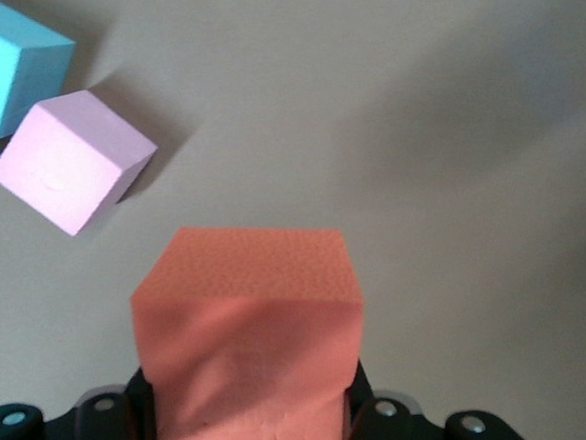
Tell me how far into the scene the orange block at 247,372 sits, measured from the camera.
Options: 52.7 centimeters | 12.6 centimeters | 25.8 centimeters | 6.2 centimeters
12.6 centimeters
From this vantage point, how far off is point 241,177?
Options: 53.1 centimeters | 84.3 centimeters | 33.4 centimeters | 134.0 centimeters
33.4 centimeters
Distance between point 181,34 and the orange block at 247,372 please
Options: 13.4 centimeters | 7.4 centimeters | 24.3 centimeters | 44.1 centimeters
24.3 centimeters
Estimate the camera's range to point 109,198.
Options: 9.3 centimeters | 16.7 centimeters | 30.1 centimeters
30.1 centimeters
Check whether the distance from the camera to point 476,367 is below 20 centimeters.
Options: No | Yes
No
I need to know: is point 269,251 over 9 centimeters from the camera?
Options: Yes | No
Yes
